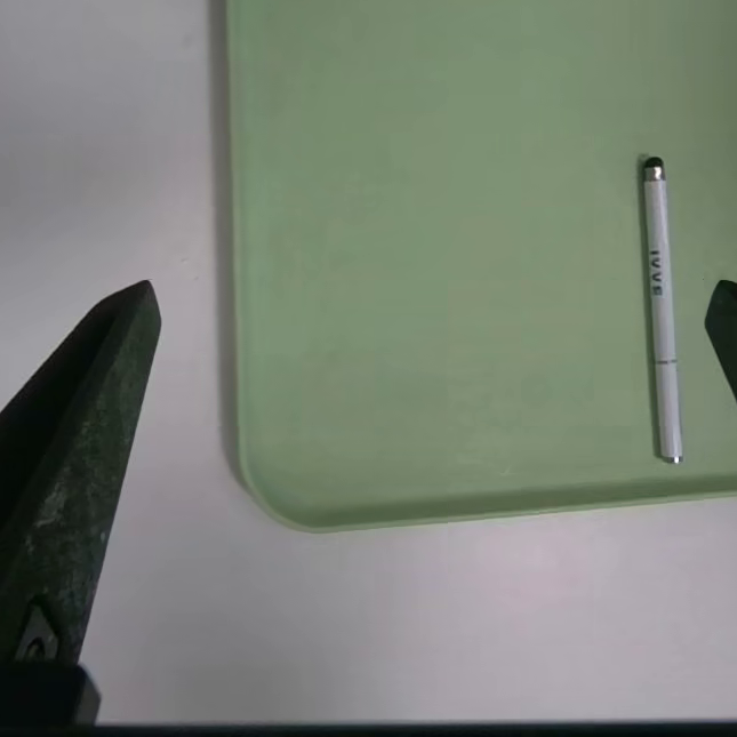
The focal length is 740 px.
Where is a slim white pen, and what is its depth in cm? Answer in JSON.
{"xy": [656, 186], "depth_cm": 33.0}
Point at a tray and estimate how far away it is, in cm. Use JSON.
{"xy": [479, 55], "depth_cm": 31.9}
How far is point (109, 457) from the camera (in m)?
0.099
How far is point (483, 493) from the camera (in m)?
0.329
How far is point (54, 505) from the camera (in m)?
0.080
